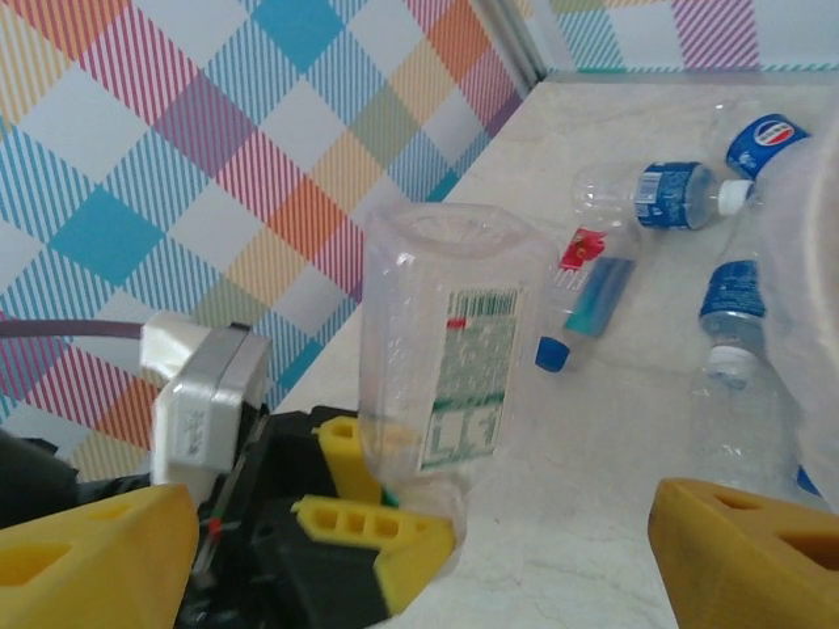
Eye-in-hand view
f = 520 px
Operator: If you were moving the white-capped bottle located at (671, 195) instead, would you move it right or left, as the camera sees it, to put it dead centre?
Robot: left
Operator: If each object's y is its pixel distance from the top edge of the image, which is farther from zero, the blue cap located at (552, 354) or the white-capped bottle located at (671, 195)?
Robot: the blue cap
